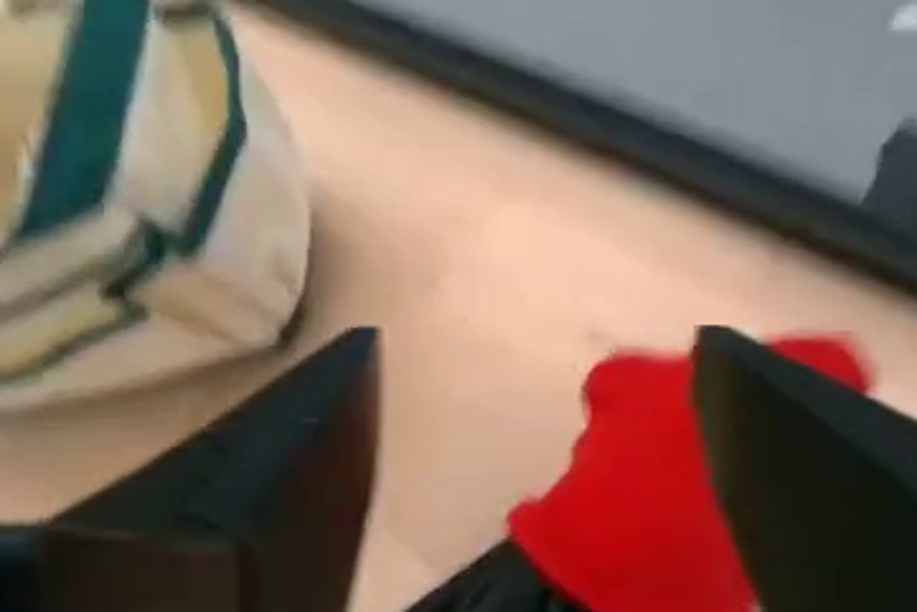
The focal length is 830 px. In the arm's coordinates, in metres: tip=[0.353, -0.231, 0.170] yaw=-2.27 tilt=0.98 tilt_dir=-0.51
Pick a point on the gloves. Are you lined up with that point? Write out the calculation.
Gloves: at (669, 493)
Spot straight below the gripper: (625, 547)
Offset right in the image ≈ 0.012 m
Offset up in the image ≈ 0.012 m
Image right, in the arm's axes = (cos(yaw), sin(yaw)) = (cos(-2.27), sin(-2.27)) = (-0.644, -0.765)
Image up, in the arm's axes = (-sin(yaw), cos(yaw)) = (0.765, -0.644)
Move = offset right × image right + offset up × image up = 0.012 × (-0.644, -0.765) + 0.012 × (0.765, -0.644) = (0.001, -0.017) m
Target = tip + move = (0.353, -0.231) + (0.001, -0.017) = (0.354, -0.248) m
Length of the move = √(0.001² + (-0.017)²) = 0.017 m
Lined up (within 0.02 m)? 0.017 < 0.02, so yes
